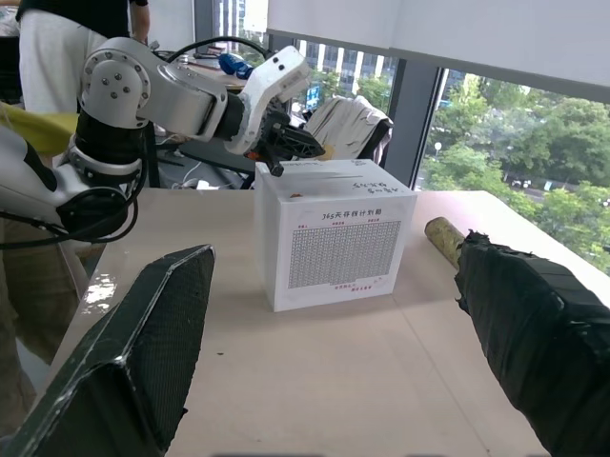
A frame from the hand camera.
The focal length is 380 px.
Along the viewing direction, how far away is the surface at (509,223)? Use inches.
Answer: 27.7
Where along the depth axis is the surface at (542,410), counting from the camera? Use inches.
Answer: 2.7
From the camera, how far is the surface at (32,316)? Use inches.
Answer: 31.7
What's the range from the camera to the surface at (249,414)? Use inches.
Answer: 12.7
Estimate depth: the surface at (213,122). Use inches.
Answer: 13.7
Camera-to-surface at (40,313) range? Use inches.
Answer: 31.7
